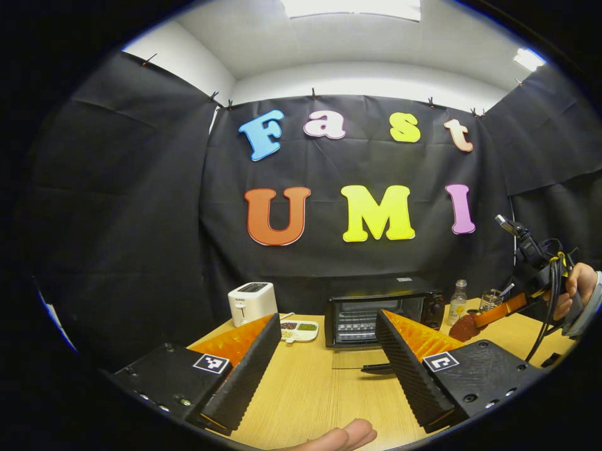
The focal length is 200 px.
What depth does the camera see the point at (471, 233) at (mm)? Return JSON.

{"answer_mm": 726}

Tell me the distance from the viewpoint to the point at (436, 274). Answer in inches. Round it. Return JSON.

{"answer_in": 29}

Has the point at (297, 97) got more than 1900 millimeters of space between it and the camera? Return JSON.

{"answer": false}

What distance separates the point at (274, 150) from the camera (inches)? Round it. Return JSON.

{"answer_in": 38}

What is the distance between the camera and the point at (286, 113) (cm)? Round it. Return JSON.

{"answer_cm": 98}

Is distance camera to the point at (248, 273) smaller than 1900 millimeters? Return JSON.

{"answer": true}

